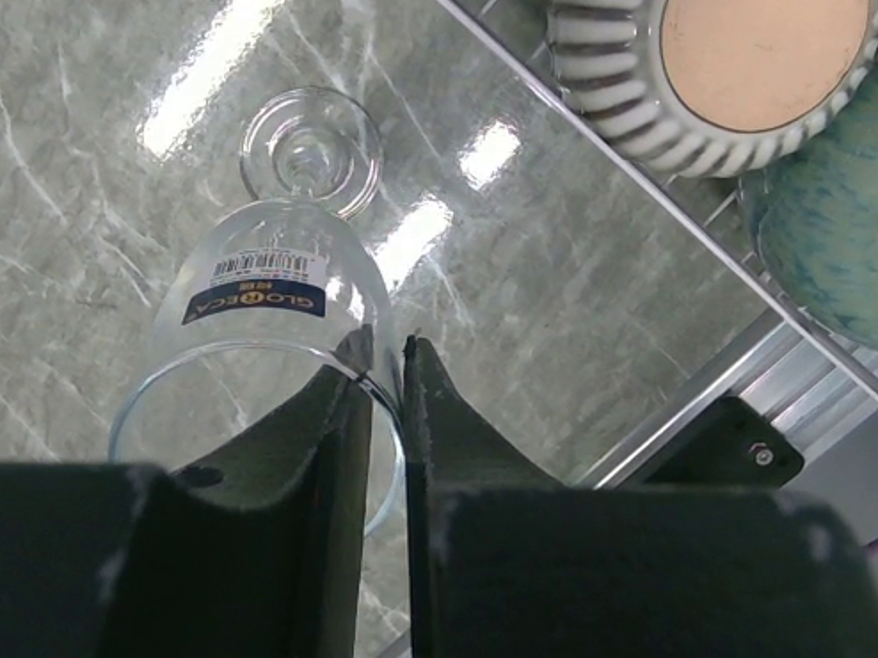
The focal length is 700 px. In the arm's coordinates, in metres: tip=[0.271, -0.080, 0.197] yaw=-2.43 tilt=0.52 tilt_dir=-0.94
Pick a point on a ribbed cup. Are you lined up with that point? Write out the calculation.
Ribbed cup: at (733, 6)
Where the gripper would land: (391, 162)
Error right in the image ≈ 0.095 m
Error up in the image ≈ 0.070 m
Image right, in the arm's axes = (cos(yaw), sin(yaw)) = (cos(-2.43), sin(-2.43)) = (-0.757, -0.653)
Image up, in the arm's axes = (-sin(yaw), cos(yaw)) = (0.653, -0.757)
Move = error right × image right + error up × image up = 0.095 × (-0.757, -0.653) + 0.070 × (0.653, -0.757) = (-0.026, -0.115) m
Target = tip + move = (0.271, -0.080) + (-0.026, -0.115) = (0.245, -0.195) m
Distance to move = √((-0.026)² + (-0.115)²) = 0.118 m
Lined up (within 0.02 m)? 0.118 ≥ 0.02, so no
